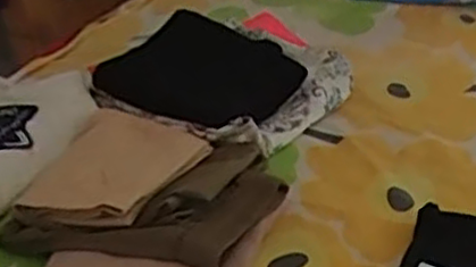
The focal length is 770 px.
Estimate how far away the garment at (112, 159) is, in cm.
97.1
